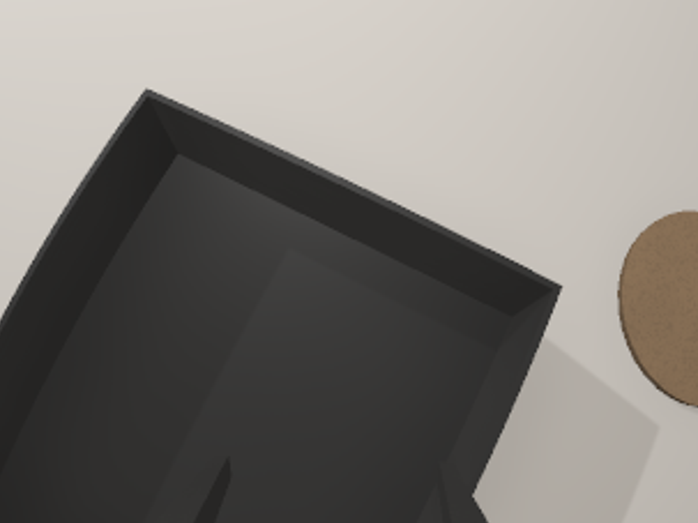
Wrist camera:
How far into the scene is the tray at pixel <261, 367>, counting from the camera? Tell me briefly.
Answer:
The estimated depth of the tray at pixel <261, 367> from the camera is 204 millimeters.
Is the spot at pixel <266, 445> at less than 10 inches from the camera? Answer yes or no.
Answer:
Yes.
